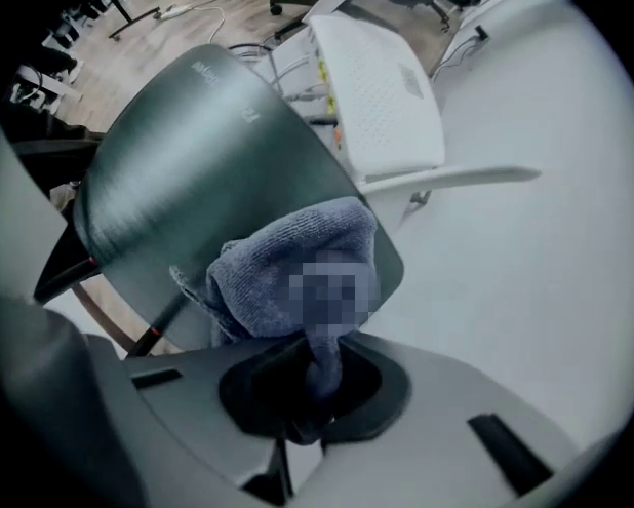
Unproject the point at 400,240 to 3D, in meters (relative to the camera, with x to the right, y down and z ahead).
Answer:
(0.113, -0.018, 0.194)

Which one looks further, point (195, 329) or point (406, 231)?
point (406, 231)

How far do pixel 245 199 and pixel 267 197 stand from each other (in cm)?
1.2

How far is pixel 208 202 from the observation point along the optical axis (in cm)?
7.1

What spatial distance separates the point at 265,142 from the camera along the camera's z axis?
0.234 ft

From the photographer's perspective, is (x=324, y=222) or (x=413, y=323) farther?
(x=413, y=323)

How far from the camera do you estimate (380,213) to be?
0.495 ft

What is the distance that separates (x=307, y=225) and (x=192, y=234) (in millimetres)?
65

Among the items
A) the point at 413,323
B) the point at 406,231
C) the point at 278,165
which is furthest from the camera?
the point at 406,231

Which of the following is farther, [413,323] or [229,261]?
[413,323]

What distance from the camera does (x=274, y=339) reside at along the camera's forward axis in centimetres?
8.8

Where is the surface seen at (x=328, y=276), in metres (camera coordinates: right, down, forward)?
(0.007, 0.014, 0.094)

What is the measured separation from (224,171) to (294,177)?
3.9 cm

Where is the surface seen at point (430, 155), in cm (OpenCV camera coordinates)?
(10.5, -9.1, 10.8)

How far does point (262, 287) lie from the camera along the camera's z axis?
0.09 meters

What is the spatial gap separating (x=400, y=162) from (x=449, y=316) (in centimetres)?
13.2

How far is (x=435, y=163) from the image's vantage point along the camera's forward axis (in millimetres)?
113

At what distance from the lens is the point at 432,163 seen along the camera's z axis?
11.2 cm

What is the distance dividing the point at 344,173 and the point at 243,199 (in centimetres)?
6.0

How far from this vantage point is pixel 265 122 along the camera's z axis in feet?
0.22

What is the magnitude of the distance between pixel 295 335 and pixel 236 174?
3.94 inches

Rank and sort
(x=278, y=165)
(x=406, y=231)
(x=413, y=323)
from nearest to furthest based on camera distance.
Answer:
(x=278, y=165)
(x=413, y=323)
(x=406, y=231)

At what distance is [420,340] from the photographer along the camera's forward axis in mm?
108
